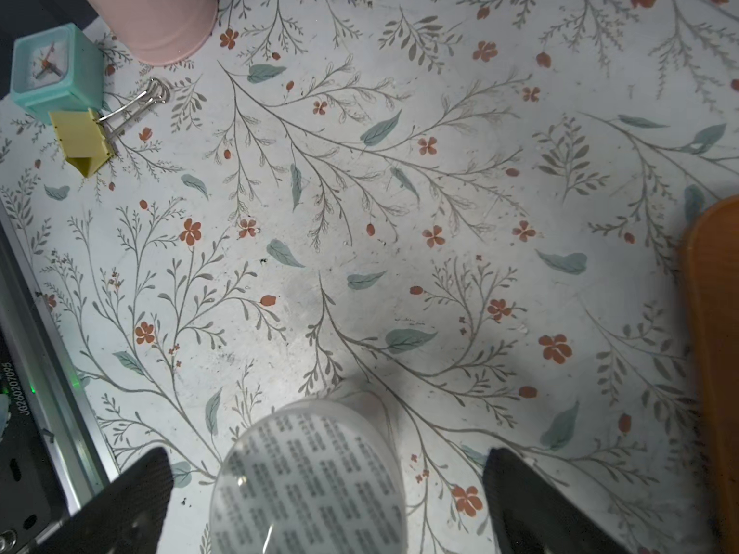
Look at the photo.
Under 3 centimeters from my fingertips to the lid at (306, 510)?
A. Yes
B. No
A
